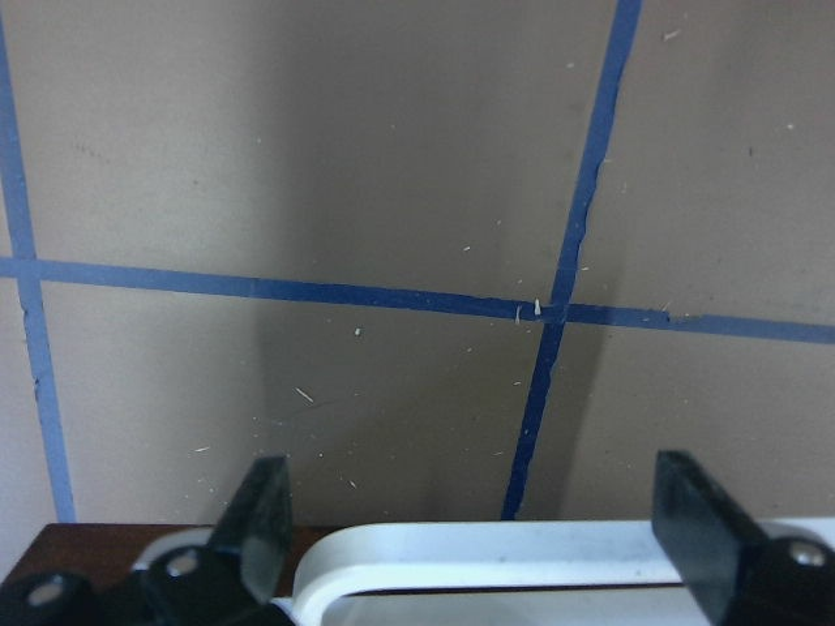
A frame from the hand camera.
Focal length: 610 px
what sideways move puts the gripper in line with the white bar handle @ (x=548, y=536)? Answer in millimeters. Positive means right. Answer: +27
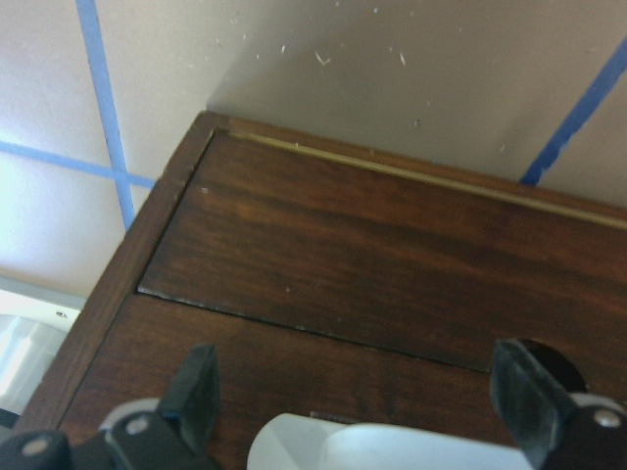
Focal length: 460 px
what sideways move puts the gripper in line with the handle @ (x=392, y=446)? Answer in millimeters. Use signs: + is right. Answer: +15
